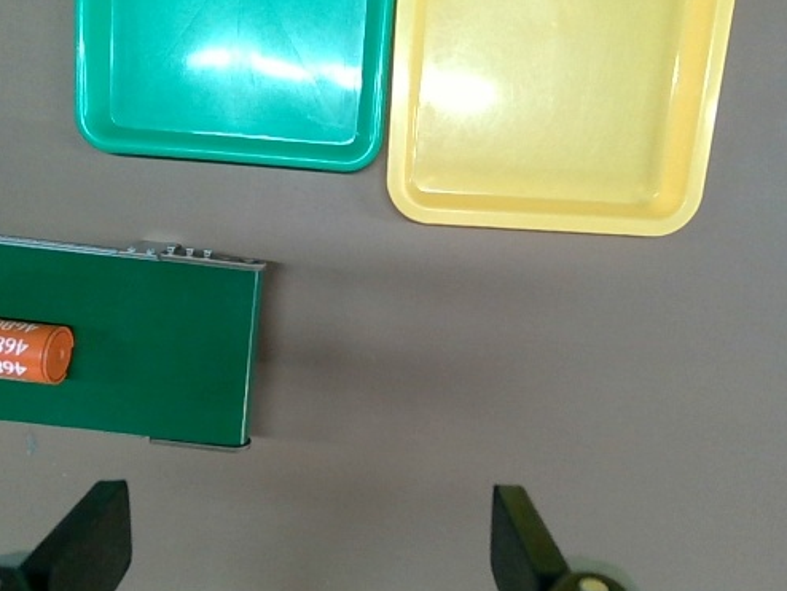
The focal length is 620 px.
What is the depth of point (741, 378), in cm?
56.8
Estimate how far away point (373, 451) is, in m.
0.584
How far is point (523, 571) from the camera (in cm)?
11.9
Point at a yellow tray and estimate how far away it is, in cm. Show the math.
Position in the image: (564, 19)
Endpoints: (396, 47), (722, 65)
Span in pixels = sqrt((722 - 396)^2 + (65 - 47)^2) = 326 px
Physical span ≈ 26.3 cm
Distance = focal length * physical span / span in pixels = 620 * 26.3 / 326 = 50.0 cm
